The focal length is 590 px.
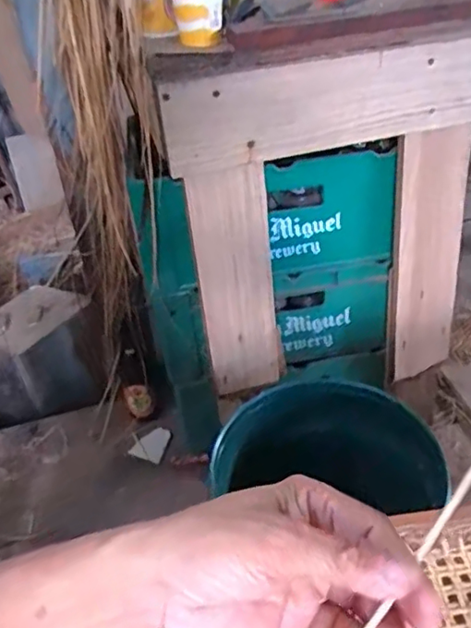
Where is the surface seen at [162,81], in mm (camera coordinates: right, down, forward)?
(-88, -278, 699)

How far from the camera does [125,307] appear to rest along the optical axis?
110.3cm

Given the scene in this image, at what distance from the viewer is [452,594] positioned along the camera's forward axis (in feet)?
1.67

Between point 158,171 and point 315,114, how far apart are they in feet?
0.77

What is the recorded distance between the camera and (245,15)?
78.0 cm

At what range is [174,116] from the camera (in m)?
0.71

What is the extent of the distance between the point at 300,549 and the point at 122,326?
3.001 ft

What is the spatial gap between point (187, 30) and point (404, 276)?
505mm

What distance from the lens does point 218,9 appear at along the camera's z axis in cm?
71.5

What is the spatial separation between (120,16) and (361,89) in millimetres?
326

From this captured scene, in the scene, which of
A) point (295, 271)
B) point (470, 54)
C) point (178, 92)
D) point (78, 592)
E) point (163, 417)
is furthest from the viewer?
point (163, 417)

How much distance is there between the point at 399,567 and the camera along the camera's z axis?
25.9 cm

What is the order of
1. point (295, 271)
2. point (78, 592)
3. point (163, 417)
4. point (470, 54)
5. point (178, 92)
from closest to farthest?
point (78, 592) < point (178, 92) < point (470, 54) < point (295, 271) < point (163, 417)

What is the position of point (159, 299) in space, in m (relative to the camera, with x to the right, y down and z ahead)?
(-0.130, -0.025, 1.022)

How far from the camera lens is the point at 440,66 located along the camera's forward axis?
77.7 centimetres

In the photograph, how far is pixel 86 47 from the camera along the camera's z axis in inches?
30.49

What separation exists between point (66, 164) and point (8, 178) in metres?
1.64

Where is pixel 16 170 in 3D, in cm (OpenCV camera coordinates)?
(-87.9, -57.9, 239.1)

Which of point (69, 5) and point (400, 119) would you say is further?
point (400, 119)

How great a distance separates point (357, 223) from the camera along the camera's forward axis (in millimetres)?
962

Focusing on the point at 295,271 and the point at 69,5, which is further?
the point at 295,271

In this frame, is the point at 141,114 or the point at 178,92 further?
the point at 141,114

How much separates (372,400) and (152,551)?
62.9cm
